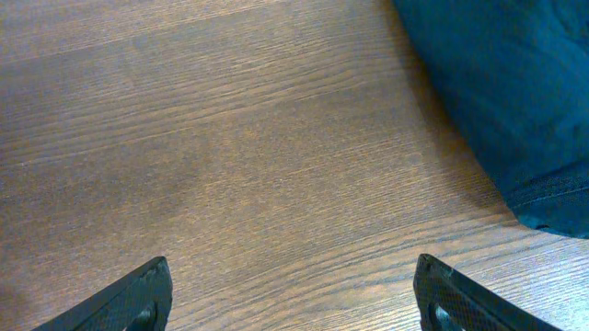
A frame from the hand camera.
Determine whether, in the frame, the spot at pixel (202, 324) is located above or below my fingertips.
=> Below
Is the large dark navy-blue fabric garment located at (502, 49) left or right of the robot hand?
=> Right
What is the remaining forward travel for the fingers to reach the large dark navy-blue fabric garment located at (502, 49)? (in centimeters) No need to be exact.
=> 15 centimeters
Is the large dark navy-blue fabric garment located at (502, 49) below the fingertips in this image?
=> No
